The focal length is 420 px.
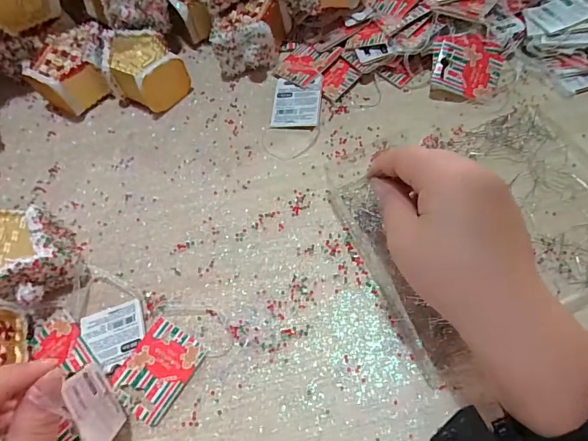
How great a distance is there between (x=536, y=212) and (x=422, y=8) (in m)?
0.21

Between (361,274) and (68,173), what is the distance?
0.924ft

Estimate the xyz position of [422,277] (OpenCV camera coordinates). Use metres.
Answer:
(0.069, 0.031, 0.218)

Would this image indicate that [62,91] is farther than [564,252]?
Yes

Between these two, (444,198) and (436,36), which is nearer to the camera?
(444,198)

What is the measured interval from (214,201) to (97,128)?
152 mm

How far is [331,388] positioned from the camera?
282 mm

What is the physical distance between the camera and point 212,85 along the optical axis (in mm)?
426

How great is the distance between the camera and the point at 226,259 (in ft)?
1.10

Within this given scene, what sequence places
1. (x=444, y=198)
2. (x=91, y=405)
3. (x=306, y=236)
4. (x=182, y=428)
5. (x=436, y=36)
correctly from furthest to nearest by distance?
1. (x=436, y=36)
2. (x=306, y=236)
3. (x=182, y=428)
4. (x=91, y=405)
5. (x=444, y=198)

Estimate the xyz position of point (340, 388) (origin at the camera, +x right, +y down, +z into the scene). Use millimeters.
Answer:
(32, 114, 280)

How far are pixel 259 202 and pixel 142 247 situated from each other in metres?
0.10

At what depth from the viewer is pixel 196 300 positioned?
324mm

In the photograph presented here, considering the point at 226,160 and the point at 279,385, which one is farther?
the point at 226,160

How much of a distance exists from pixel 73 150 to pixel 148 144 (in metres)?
0.07

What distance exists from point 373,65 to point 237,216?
0.632 feet

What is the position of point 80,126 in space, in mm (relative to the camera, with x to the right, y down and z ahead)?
(-207, -92, 423)

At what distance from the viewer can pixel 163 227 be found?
358 mm

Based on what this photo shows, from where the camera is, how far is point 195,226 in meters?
0.35

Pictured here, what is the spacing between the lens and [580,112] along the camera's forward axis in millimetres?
355

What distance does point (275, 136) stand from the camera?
388 mm

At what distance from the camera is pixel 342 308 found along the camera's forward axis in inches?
12.04

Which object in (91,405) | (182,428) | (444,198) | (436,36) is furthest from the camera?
(436,36)
